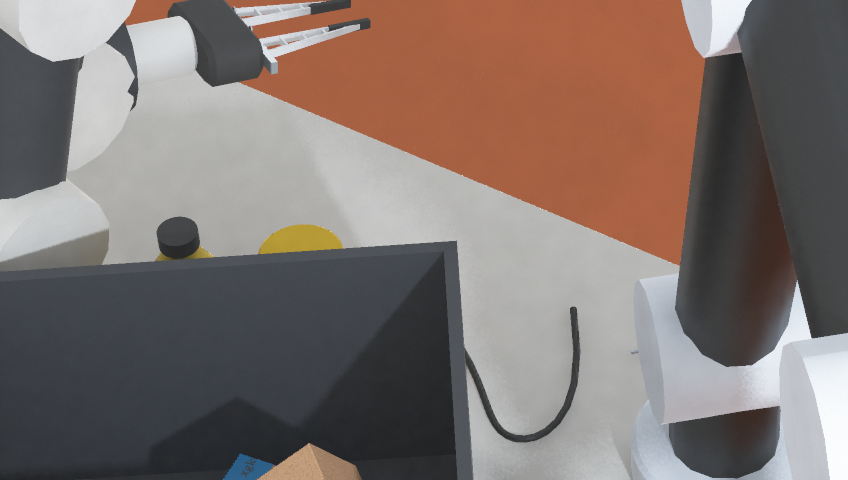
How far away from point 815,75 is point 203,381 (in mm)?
678

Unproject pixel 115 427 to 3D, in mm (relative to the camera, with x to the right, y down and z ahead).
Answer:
(-227, 138, 2023)

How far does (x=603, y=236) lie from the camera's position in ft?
7.268

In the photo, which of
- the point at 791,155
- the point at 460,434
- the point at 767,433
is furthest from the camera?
the point at 767,433

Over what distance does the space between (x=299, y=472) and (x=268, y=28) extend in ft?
6.681

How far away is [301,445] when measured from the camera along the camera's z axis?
80.51 inches

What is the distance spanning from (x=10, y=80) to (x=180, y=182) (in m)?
0.405

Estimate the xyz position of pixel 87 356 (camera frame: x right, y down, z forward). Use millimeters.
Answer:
(-241, 83, 1967)

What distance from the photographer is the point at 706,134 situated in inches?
66.09

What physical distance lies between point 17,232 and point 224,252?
31.8cm

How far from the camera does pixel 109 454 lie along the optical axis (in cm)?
204.4

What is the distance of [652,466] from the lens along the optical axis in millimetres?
1998

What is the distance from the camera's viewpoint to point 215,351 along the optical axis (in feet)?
6.458

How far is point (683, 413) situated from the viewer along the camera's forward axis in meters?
1.911

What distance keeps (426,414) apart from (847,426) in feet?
2.386

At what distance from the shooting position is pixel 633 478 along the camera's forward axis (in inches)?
79.85

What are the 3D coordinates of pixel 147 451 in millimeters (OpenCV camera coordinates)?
(-206, 157, 2043)

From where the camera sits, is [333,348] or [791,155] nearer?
[791,155]

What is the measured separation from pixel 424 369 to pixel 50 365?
0.269m

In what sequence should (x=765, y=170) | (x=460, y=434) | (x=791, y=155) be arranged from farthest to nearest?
(x=460, y=434) → (x=765, y=170) → (x=791, y=155)

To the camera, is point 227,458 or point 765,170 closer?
point 765,170

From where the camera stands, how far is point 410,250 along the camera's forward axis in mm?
1907
